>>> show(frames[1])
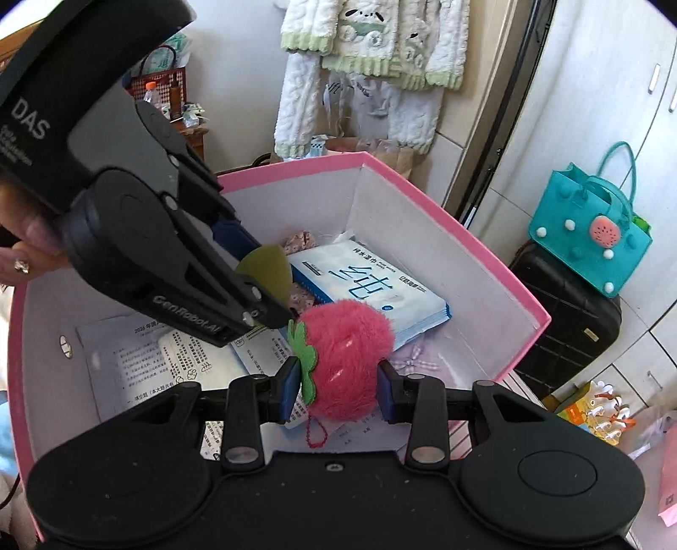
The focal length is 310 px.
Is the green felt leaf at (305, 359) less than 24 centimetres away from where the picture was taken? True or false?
true

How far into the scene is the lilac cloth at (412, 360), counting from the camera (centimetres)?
21.8 centimetres

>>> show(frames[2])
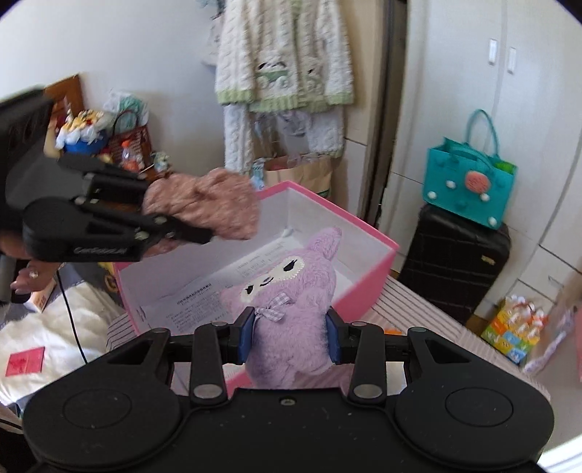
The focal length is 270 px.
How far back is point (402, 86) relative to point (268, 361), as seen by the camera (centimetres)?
69.9 centimetres

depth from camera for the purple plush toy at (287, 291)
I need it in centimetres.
14.9 centimetres

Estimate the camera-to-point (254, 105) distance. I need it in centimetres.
89.7 centimetres

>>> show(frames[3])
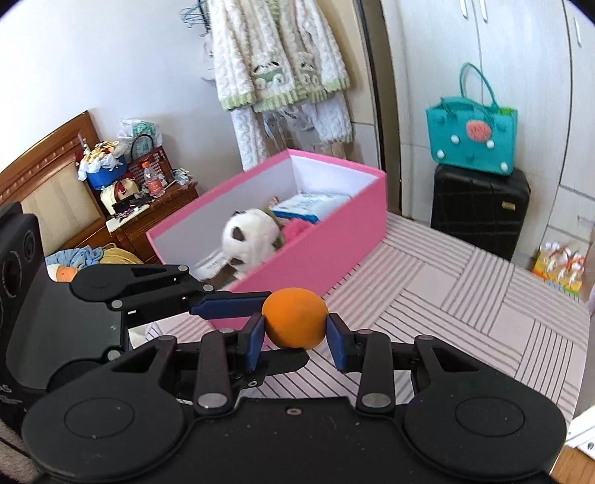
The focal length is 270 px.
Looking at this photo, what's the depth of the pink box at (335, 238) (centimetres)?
32.6 centimetres

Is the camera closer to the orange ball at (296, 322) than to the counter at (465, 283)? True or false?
true

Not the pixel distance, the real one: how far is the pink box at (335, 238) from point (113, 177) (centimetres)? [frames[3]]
121.3 centimetres

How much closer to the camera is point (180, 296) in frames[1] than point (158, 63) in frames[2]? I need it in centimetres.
93.0 centimetres

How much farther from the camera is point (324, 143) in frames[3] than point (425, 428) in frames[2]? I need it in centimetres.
122.0 centimetres

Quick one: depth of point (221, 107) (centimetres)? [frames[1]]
116.0 centimetres

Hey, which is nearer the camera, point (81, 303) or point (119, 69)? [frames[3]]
point (81, 303)

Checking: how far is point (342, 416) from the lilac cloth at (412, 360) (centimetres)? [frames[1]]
9.9 centimetres

